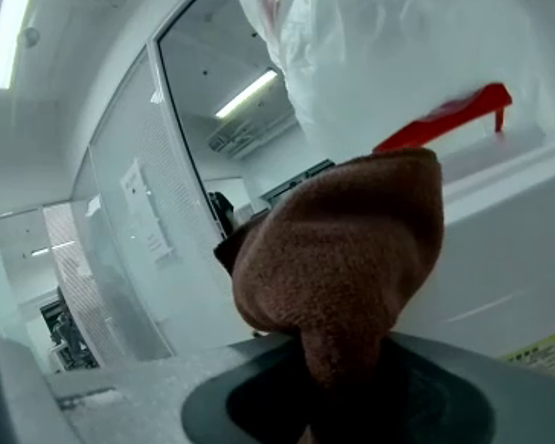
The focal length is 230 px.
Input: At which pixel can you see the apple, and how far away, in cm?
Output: Not found
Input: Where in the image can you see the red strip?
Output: x=441, y=124
